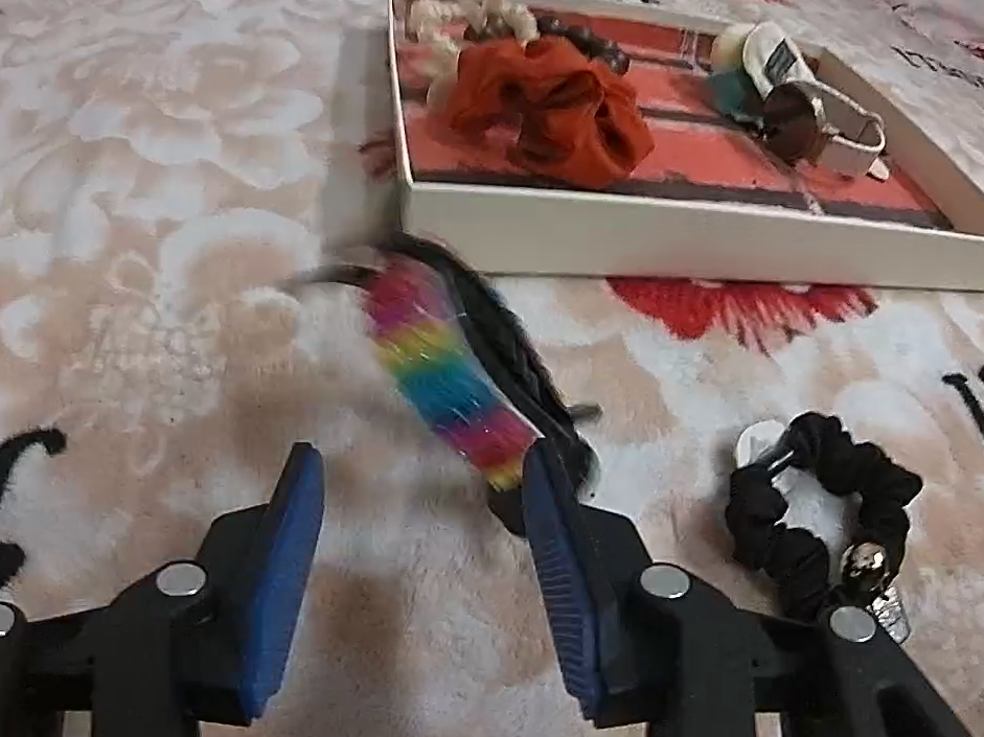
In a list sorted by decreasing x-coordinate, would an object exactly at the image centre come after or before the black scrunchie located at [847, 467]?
after
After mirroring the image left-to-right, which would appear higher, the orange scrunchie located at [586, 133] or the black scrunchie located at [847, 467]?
the orange scrunchie
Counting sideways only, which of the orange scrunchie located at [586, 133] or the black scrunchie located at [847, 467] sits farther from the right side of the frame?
the orange scrunchie
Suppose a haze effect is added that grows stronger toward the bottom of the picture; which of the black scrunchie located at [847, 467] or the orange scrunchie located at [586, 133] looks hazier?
the black scrunchie
